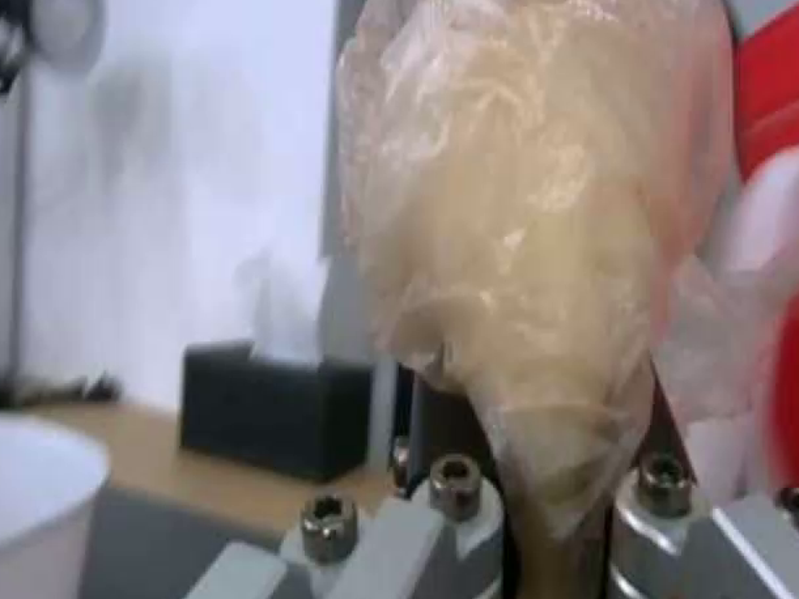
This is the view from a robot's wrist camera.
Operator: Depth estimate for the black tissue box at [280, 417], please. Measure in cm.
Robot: 72.3
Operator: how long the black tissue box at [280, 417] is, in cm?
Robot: 22.2
